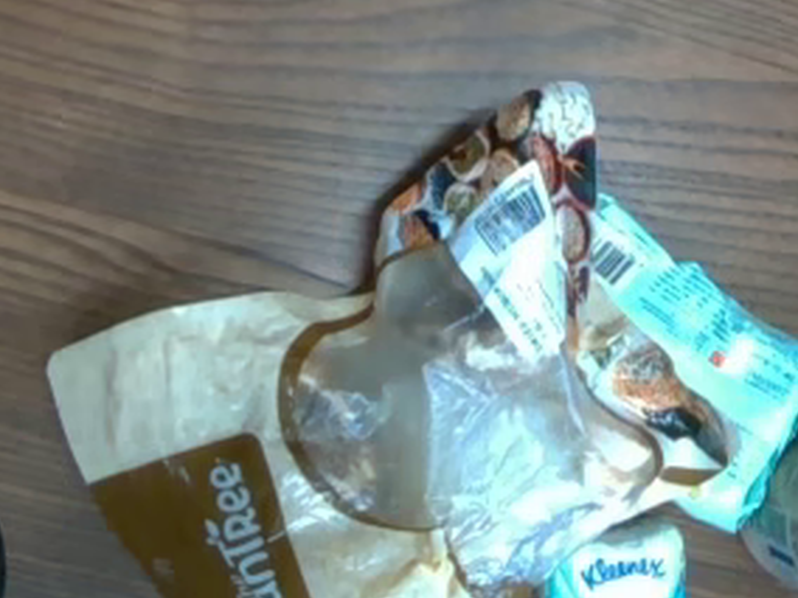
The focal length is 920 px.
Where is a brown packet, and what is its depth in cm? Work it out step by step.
Location: (355, 456)
Endpoints: (142, 561), (606, 304)
Size in the image = sqrt((606 - 142)^2 + (561 - 304)^2) = 530 px
Actual size: about 17.3 cm
Depth = focal length * actual size / size in the image = 920 * 17.3 / 530 = 30.0 cm
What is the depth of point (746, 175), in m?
0.360
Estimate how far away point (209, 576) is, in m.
0.275
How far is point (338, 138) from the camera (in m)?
0.336
